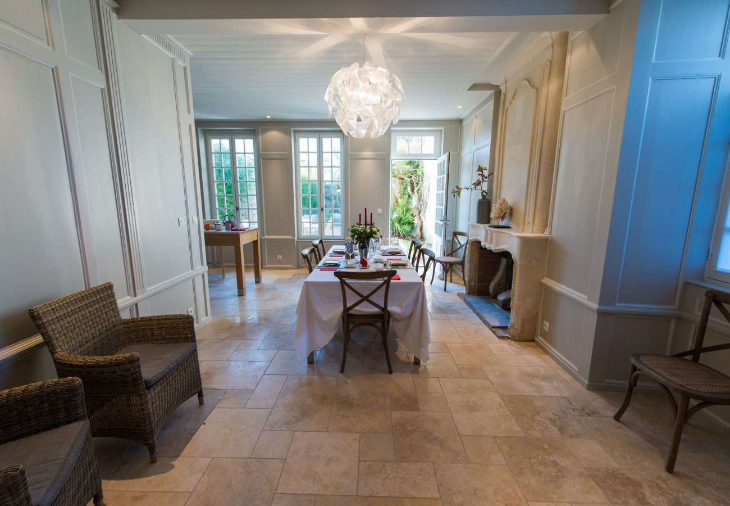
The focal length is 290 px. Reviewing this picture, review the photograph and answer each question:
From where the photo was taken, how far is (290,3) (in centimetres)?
221

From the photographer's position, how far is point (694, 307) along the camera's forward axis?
2061 mm

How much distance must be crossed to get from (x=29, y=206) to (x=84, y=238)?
0.36m

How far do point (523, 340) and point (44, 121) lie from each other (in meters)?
4.18

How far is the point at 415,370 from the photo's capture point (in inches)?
102

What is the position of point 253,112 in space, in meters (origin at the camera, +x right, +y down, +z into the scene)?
(-2.00, -2.52, 5.27)

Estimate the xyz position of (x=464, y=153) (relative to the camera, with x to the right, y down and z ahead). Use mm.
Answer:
(1865, -1875, 5539)

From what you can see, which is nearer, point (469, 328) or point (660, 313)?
point (660, 313)

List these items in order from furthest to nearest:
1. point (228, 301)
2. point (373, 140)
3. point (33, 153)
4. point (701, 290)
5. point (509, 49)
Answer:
1. point (373, 140)
2. point (228, 301)
3. point (509, 49)
4. point (701, 290)
5. point (33, 153)

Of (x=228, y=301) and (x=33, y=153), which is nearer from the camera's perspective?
(x=33, y=153)

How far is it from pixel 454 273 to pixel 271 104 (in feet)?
14.8

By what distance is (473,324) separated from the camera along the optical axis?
354 centimetres

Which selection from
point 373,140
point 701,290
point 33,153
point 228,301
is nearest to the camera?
point 33,153

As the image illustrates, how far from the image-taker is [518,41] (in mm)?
2861

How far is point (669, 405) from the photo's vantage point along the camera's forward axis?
84.8 inches

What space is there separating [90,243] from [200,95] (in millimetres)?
3425

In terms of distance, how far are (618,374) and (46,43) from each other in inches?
177

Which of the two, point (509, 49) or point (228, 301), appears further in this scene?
point (228, 301)

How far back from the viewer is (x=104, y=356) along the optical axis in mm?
1531

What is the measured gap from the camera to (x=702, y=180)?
1990 millimetres

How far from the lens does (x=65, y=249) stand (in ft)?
6.08

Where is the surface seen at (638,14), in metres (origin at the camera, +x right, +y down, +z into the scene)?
(1.79, -1.55, 1.92)

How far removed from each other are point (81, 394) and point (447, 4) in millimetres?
3205
